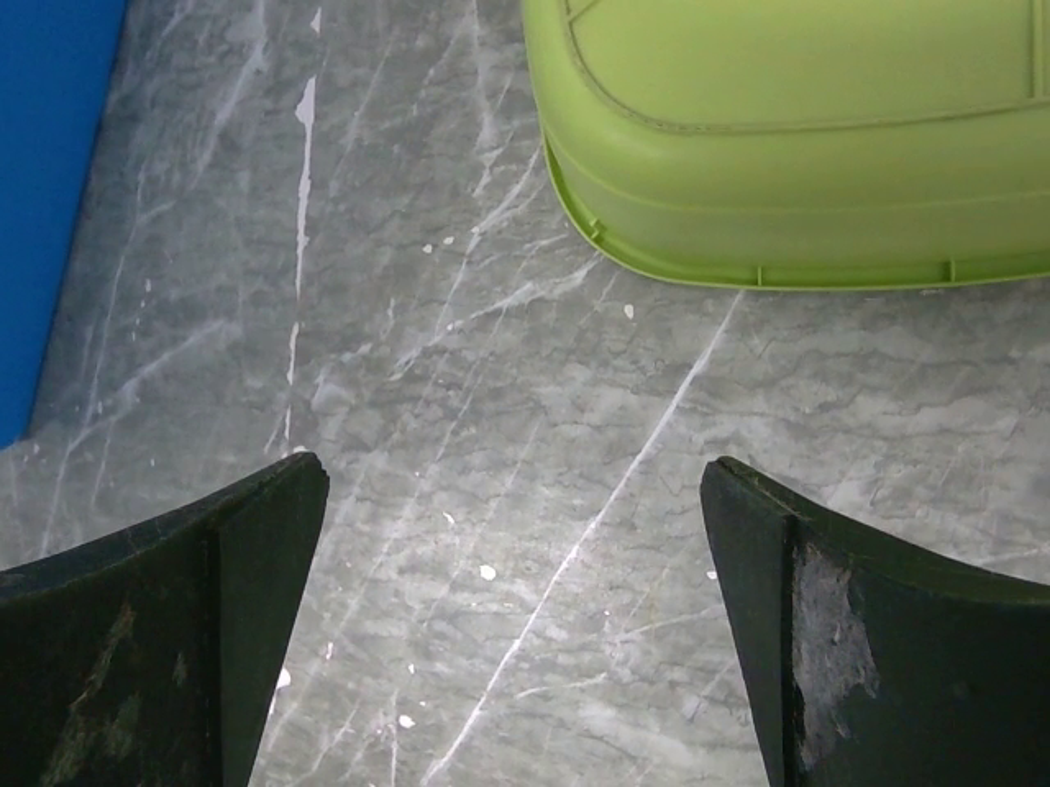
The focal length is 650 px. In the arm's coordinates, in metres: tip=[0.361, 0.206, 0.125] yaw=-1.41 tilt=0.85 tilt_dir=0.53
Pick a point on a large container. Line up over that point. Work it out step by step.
Large container: at (59, 41)
Spot straight below the gripper: (640, 405)
Error right in the picture ≈ -0.269 m
Error up in the picture ≈ 0.162 m
Picture right, in the arm's axes = (cos(yaw), sin(yaw)) = (cos(-1.41), sin(-1.41)) = (0.160, -0.987)
Picture up, in the arm's axes = (-sin(yaw), cos(yaw)) = (0.987, 0.160)
Move = error right × picture right + error up × picture up = -0.269 × (0.160, -0.987) + 0.162 × (0.987, 0.160) = (0.117, 0.291) m
Target = tip + move = (0.361, 0.206) + (0.117, 0.291) = (0.478, 0.497) m
Distance to move = √(0.117² + 0.291²) = 0.314 m
Lined up already (within 0.02 m)? 0.314 ≥ 0.02, so no
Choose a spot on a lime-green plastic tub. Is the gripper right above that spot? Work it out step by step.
Lime-green plastic tub: at (760, 143)
Spot straight below the gripper: (640, 405)
Error right in the picture ≈ 0.047 m
Error up in the picture ≈ 0.075 m
Picture right, in the arm's axes = (cos(yaw), sin(yaw)) = (cos(-1.41), sin(-1.41)) = (0.160, -0.987)
Picture up, in the arm's axes = (-sin(yaw), cos(yaw)) = (0.987, 0.160)
Move = error right × picture right + error up × picture up = 0.047 × (0.160, -0.987) + 0.075 × (0.987, 0.160) = (0.082, -0.034) m
Target = tip + move = (0.361, 0.206) + (0.082, -0.034) = (0.443, 0.172) m
Distance to move = √(0.082² + (-0.034)²) = 0.089 m
Lined up (within 0.02 m)? 0.089 ≥ 0.02, so no
